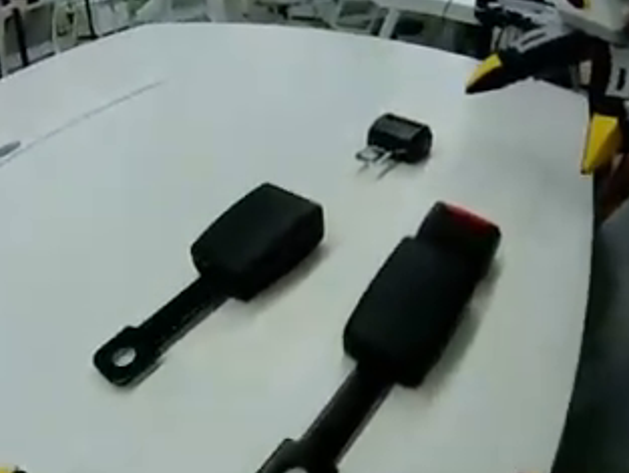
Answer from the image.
1. Which of these is closer to the viewer: the spot at <573, 278> or the spot at <201, 447>?
the spot at <201, 447>
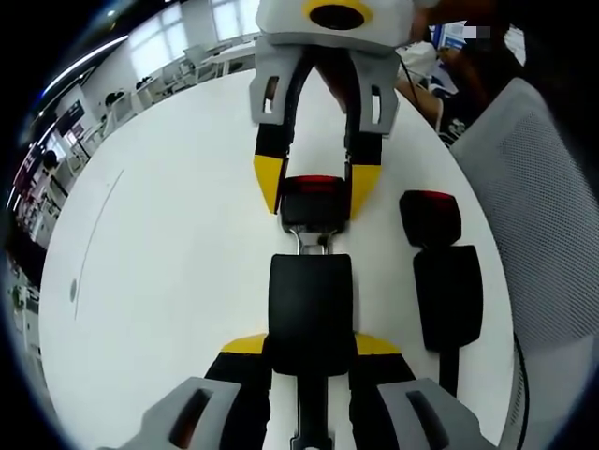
2. Which of these is closer to the viewer: the spot at <199, 344> or the spot at <296, 173>?
the spot at <199, 344>
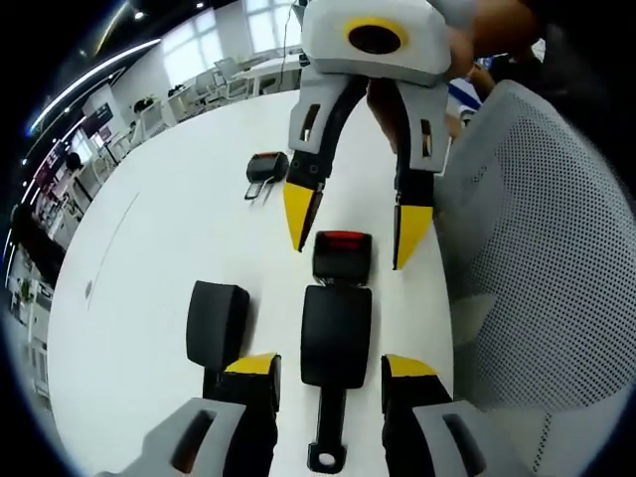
3. Which of these is closer to the viewer: the spot at <170, 216> or the spot at <290, 279>?
the spot at <290, 279>
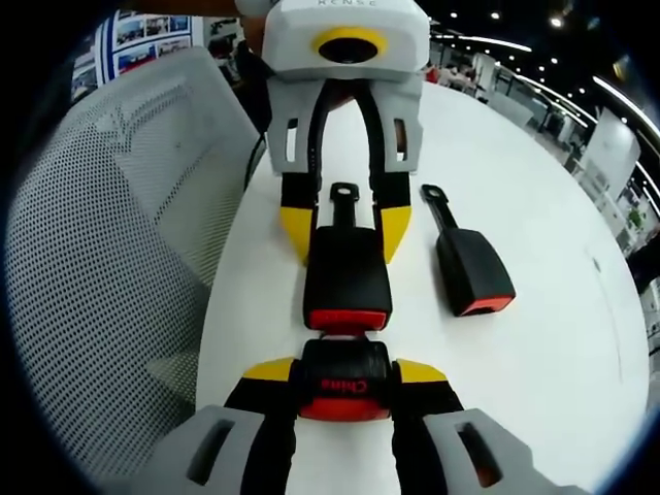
4. Which of these is closer to the viewer: the spot at <372, 265> or the spot at <390, 267>?
the spot at <372, 265>
